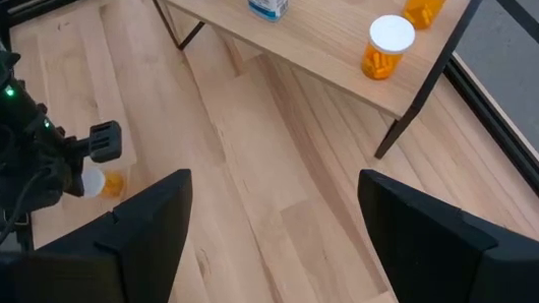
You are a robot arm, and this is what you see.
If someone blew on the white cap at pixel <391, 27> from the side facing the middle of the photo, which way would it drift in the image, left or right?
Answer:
right
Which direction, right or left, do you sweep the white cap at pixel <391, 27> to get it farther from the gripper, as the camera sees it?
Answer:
right
